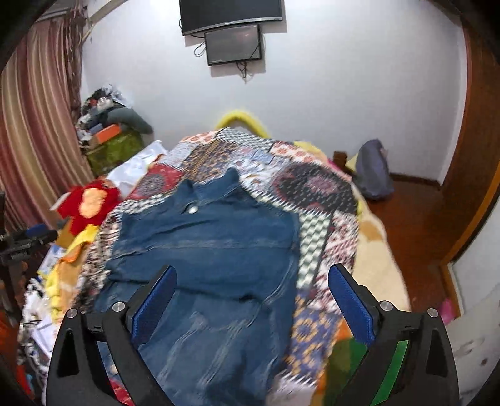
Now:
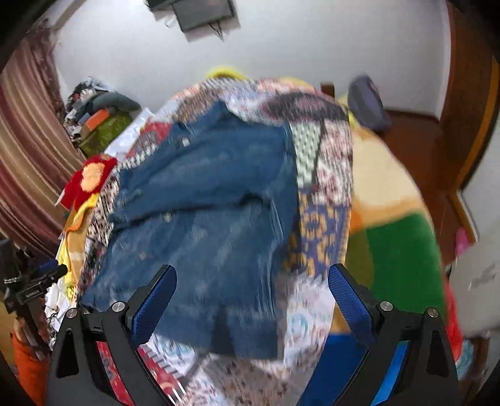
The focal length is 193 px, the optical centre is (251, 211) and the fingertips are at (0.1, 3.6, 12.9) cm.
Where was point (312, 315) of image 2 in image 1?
out of view
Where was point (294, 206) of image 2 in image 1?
[291, 312]
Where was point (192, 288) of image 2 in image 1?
[194, 382]
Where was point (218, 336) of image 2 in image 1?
out of view
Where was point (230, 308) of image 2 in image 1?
out of view
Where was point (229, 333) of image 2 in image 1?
out of view
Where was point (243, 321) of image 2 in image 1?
out of view
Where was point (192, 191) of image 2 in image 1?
[194, 275]
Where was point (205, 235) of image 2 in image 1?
[205, 323]
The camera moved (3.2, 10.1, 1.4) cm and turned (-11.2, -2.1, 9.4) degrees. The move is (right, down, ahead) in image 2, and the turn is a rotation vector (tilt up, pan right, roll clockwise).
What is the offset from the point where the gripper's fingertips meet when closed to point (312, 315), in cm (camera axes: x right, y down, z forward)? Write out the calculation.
Match in image 1: out of view, so can't triangulate
Estimated depth ~ 17.1 cm
Right of the camera ~ 6.2 cm
Down from the camera ~ 10.9 cm
Offset = (right, down, depth) - fingertips = (6.2, 10.9, 17.1) - (0.1, 3.6, 12.9) = (6.1, 7.3, 4.2) cm
Between the fingers? no
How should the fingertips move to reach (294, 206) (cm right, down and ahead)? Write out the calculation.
Match in image 1: (291, 312)
Lens distortion: too large to triangulate
Estimated depth ~ 26.5 cm
Right of the camera = (x - centre x) * depth / focal length = (294 - 251) * 26.5 / 193 = 5.9 cm
Down from the camera = (y - centre y) * depth / focal length = (206 - 211) * 26.5 / 193 = -0.7 cm
Offset = (right, down, depth) - fingertips = (5.9, -0.7, 26.5) - (0.1, 3.6, 12.9) = (5.8, -4.3, 13.6) cm
Between the fingers? no
